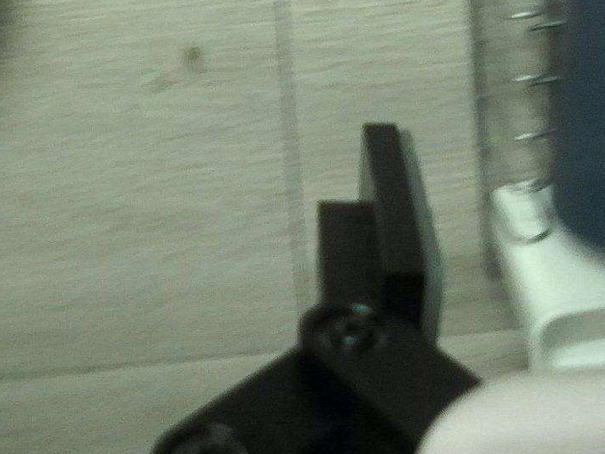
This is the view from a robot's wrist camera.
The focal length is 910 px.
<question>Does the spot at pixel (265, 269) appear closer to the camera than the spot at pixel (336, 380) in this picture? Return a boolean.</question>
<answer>False</answer>
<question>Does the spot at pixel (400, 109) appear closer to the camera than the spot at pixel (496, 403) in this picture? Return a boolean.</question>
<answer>False</answer>
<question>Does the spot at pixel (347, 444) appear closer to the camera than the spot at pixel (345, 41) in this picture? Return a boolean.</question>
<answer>True</answer>
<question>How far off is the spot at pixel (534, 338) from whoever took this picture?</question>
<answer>38.7 centimetres.</answer>
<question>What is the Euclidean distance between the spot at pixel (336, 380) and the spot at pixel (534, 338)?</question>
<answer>30.2 centimetres.</answer>
